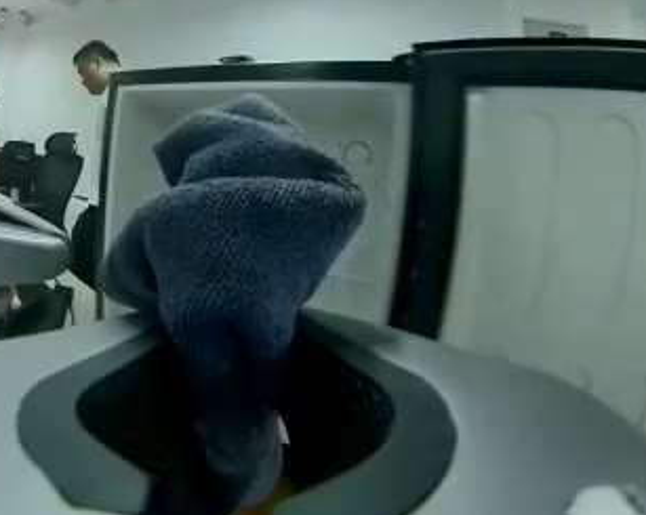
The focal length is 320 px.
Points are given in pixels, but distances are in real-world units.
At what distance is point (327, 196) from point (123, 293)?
0.254 ft

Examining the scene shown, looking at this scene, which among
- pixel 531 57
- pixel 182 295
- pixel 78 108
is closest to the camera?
pixel 182 295

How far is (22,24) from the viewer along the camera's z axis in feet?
7.573

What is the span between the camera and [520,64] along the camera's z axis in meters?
0.185

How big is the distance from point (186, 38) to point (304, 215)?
3.036 metres

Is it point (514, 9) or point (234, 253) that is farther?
point (514, 9)

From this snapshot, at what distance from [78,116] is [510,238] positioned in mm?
3570

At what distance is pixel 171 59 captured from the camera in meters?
2.220

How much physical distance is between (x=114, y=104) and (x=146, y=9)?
10.378 feet

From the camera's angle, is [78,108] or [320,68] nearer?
[320,68]

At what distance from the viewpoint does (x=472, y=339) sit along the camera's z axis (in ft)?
0.838

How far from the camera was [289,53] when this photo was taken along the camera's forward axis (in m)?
2.058

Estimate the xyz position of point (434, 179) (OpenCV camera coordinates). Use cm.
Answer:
(8.5, -5.4, 23.5)

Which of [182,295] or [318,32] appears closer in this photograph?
[182,295]

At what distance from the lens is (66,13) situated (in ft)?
7.354

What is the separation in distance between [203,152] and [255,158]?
1.8 cm

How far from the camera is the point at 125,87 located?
12.87 inches

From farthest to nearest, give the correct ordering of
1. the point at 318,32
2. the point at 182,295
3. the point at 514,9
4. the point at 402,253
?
the point at 318,32 > the point at 514,9 > the point at 402,253 > the point at 182,295

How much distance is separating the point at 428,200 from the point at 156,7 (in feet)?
11.173

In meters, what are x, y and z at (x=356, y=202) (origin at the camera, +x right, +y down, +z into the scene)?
(0.010, -0.015, 0.092)

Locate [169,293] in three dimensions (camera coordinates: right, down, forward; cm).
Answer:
(-3.8, 1.1, 7.7)

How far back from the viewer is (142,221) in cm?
8.4

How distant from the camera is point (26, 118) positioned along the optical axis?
2522 millimetres
